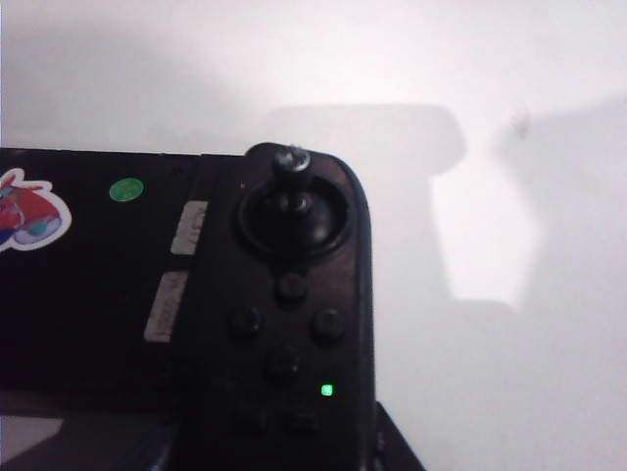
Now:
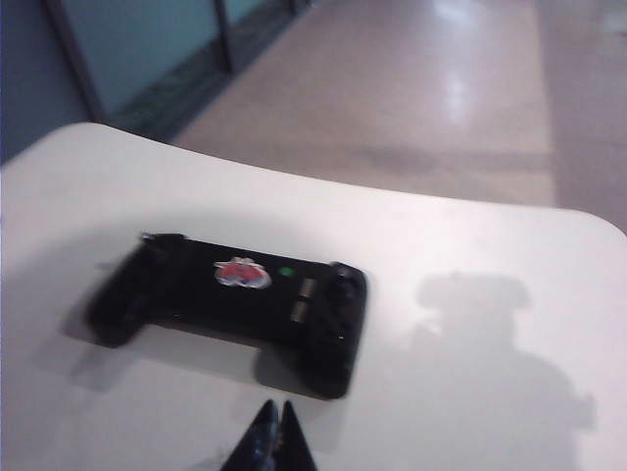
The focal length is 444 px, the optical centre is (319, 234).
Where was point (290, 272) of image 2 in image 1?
[139, 190]
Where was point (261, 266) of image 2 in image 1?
[47, 185]
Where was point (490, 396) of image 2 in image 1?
out of view
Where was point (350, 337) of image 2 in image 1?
[355, 380]
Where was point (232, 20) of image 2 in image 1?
out of view
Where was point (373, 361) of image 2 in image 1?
[405, 385]
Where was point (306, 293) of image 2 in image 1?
[189, 245]
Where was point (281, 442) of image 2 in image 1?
on the gripper
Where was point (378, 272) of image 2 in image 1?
[357, 147]
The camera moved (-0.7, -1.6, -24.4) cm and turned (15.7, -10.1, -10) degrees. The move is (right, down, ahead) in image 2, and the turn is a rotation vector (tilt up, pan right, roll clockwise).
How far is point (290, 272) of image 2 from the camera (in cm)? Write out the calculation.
Same point in image 1: (139, 190)
Lens distortion: small
Without the rotation = (139, 190) rotated by (-15.7, 10.1, 10) degrees = (224, 289)
Disparity in x = 224 - 290 = -66 px
Pixels from centre = 224 - 319 = -95 px
Depth = (focal length * move right - pixels from centre * move ahead) / disparity = (444 * (-0.7) - (-95) * (-24.4)) / (-66) = (-310.8 - 2318) / (-66) = -2628.8 / (-66) = 39.8 cm
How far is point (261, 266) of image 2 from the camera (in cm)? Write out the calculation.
Same point in image 1: (47, 185)
Lens distortion: small
Without the rotation = (47, 185) rotated by (-15.7, 10.1, 10) degrees = (147, 270)
Disparity in x = 147 - 261 = -114 px
Pixels from centre = 147 - 319 = -172 px
Depth = (focal length * move right - pixels from centre * move ahead) / disparity = (444 * (-0.7) - (-172) * (-24.4)) / (-114) = (-310.8 - 4196.8) / (-114) = -4507.6 / (-114) = 39.5 cm
